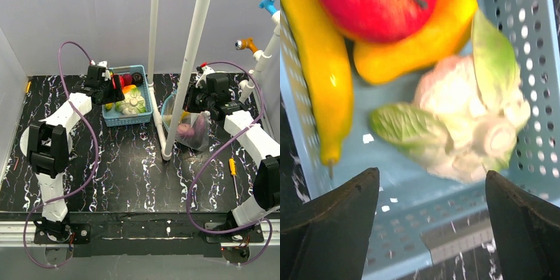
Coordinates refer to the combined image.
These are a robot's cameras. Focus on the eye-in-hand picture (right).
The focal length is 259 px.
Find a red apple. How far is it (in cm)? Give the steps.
Position in the image: (378, 15)
Endpoints: (334, 21), (427, 21)
Size in pixels = 427 - 334 = 93 px
Actual size ≈ 5.5 cm
Distance = focal length · actual size / size in pixels = 259 · 5.5 / 93 = 15.3 cm
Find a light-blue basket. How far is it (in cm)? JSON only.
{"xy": [544, 90], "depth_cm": 23.7}
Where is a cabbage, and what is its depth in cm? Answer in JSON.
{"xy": [458, 134], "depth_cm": 19.7}
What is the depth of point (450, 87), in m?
0.188
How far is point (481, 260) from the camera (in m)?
0.304
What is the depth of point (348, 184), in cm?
11.6
